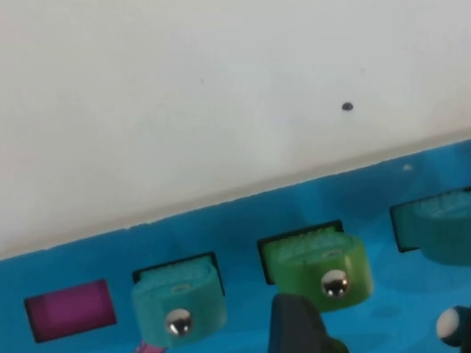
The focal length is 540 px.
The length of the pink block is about 1 inch.
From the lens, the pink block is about 7 inches away.
